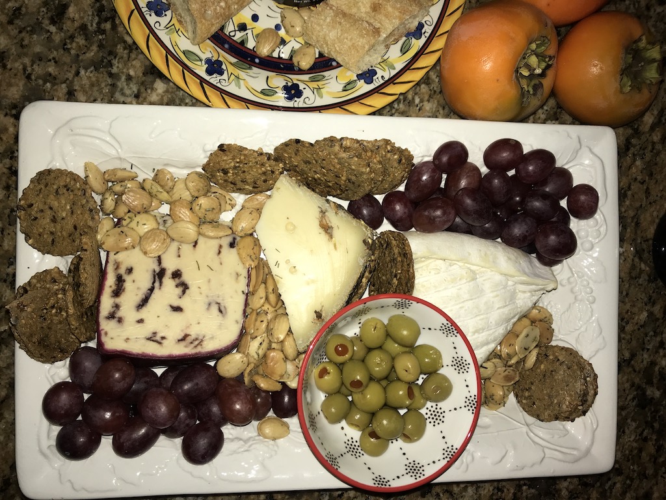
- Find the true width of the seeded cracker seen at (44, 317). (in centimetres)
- 5.6 centimeters.
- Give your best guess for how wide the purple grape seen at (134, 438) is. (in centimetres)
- 2.2 centimeters.
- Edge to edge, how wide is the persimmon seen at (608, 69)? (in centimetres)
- 8.1 centimeters.
